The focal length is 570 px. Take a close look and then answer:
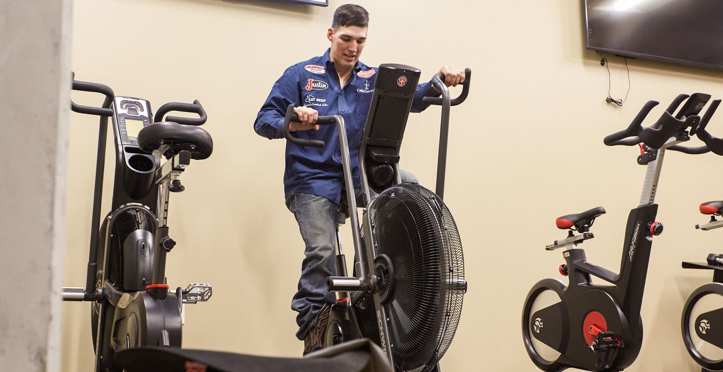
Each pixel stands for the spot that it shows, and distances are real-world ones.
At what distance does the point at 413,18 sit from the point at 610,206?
186 centimetres

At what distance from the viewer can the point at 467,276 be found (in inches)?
137

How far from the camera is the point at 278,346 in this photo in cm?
305

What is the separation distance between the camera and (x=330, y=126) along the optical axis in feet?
8.55

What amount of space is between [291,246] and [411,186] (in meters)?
1.46

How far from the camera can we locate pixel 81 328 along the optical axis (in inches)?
109

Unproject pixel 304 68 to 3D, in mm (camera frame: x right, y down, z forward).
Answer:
(-267, -549, 2648)

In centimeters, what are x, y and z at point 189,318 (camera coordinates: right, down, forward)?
(-89, 68, 292)

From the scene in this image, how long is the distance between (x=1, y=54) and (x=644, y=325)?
411 centimetres

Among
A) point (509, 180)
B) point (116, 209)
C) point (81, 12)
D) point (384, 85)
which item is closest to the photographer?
point (384, 85)

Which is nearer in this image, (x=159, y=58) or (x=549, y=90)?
(x=159, y=58)

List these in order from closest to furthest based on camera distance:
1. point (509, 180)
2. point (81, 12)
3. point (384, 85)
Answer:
1. point (384, 85)
2. point (81, 12)
3. point (509, 180)

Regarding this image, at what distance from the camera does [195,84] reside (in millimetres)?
3090

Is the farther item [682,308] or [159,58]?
[682,308]

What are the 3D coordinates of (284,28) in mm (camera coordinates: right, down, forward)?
(-448, -915, 3287)

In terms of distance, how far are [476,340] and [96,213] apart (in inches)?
89.0

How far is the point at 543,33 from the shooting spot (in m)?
3.87

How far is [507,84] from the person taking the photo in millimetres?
3752

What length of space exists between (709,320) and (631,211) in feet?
3.48

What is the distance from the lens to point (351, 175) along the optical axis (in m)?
2.10

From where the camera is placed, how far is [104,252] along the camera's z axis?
241 centimetres

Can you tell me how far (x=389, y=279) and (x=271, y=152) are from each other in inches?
61.7

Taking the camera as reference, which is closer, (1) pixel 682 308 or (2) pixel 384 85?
(2) pixel 384 85
